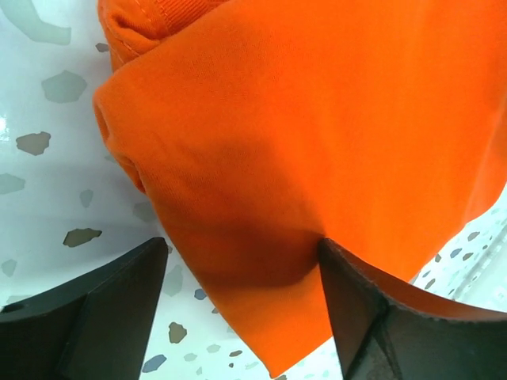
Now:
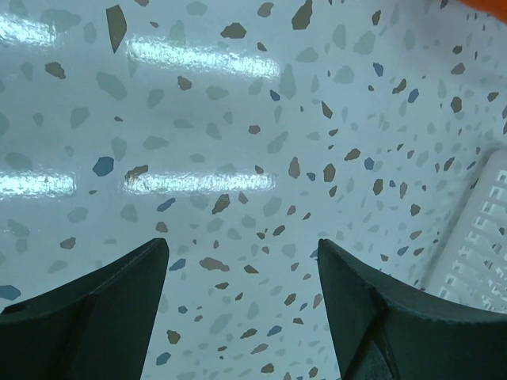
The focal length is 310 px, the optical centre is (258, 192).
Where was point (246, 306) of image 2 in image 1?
hidden
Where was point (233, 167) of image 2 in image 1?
hidden
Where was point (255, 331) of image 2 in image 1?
hidden
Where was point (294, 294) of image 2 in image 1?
hidden
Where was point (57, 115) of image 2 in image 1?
out of view
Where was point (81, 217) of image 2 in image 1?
[71, 95]
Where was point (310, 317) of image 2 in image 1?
hidden
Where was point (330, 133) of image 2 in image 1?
hidden
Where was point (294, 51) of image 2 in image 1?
out of view
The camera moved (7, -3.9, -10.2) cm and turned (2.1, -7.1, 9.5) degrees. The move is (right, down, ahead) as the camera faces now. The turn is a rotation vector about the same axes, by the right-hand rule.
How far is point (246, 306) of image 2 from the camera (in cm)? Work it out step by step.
Same point in image 1: hidden, so can't triangulate
Depth by eye ~ 31.7 cm
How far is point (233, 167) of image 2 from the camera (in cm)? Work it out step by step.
Same point in image 1: hidden, so can't triangulate
Depth by eye ~ 25.8 cm
